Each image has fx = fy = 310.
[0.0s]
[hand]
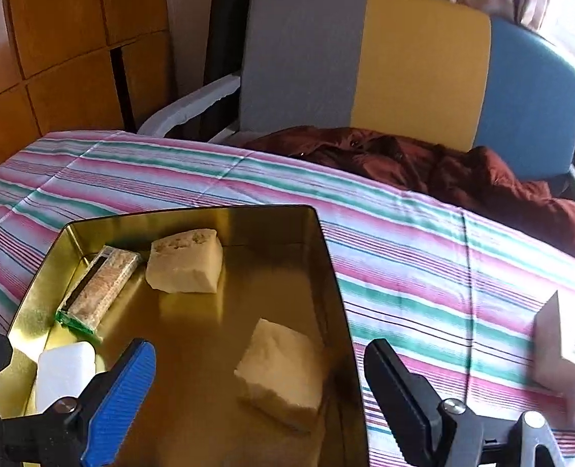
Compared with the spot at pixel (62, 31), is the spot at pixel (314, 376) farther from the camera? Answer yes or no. No
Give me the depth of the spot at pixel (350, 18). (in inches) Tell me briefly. Looks like 29.9 in.
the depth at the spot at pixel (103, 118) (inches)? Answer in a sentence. I'd say 38.7 in.
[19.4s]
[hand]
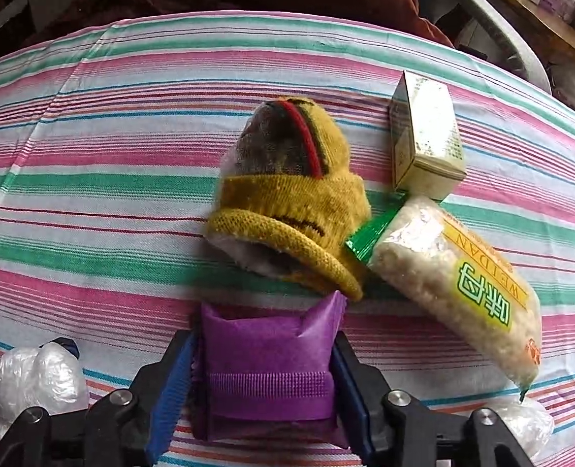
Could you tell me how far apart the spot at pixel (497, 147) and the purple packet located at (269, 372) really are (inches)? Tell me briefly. 8.6 in or so.
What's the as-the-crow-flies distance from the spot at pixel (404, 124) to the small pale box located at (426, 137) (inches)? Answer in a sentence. My estimate is 0.7 in.
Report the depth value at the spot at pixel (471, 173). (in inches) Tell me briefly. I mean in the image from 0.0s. 25.8 in from the camera.
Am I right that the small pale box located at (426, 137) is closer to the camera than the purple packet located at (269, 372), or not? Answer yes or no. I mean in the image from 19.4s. No
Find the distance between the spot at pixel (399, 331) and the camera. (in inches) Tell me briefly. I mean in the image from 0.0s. Around 10.5 in.
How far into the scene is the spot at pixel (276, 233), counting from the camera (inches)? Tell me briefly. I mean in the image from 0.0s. About 12.9 in from the camera.
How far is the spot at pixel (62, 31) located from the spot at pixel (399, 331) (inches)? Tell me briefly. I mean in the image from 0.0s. Close to 46.8 in.
